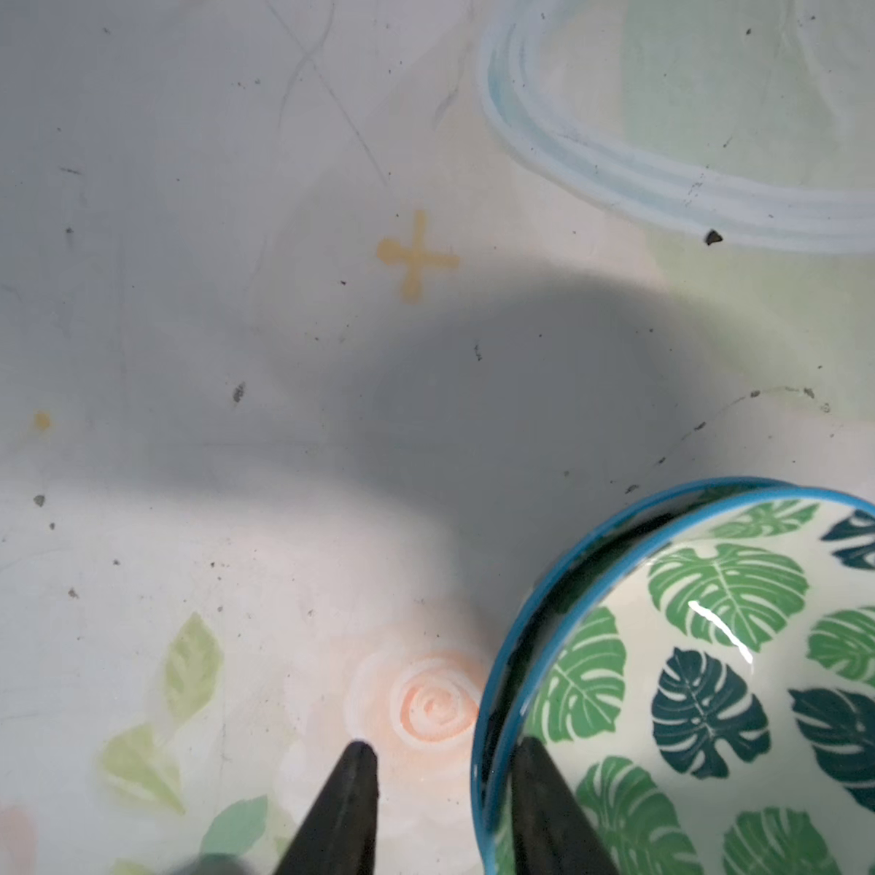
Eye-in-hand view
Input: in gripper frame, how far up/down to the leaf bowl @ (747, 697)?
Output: down: 3.6 cm
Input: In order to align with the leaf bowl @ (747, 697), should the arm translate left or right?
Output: right
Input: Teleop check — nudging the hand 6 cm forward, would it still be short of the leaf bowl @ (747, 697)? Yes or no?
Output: no
